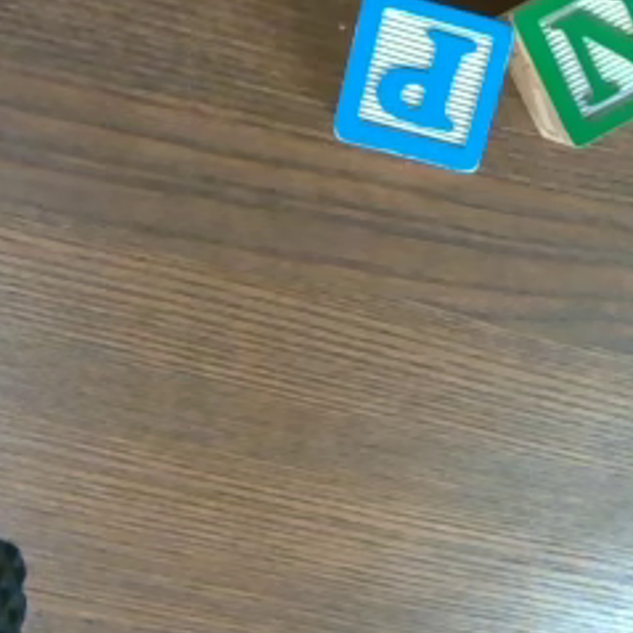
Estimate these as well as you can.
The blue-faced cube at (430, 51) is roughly 29 mm across.
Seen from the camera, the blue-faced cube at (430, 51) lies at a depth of 167 mm.
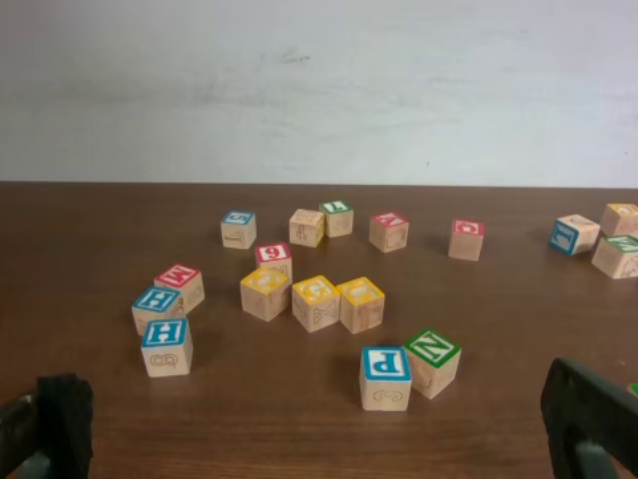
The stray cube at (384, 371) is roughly 32 mm across.
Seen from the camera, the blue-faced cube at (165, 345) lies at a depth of 303 mm.
